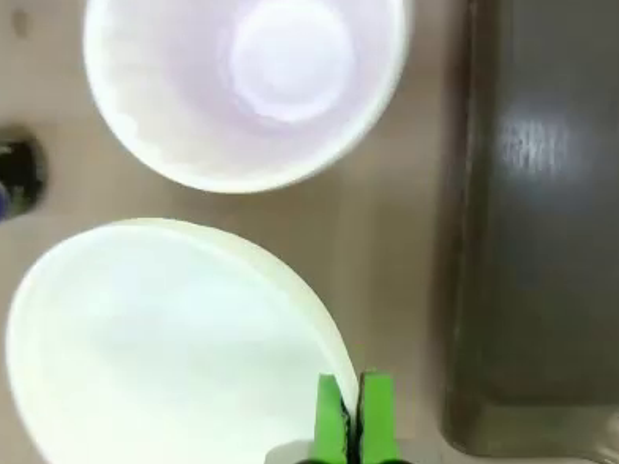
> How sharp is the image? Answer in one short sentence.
The image is rather soft and blurry, with little fine detail.
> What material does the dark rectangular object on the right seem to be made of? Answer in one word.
Metal
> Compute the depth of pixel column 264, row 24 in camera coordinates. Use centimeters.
26.0 centimeters
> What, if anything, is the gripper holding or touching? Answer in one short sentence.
The green-tipped gripper is at the rim of a white, round, dish-like object and seems to be gripping it.
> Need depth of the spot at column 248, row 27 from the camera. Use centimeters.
26.1 centimeters
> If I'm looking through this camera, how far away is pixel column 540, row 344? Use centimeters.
28.0 centimeters
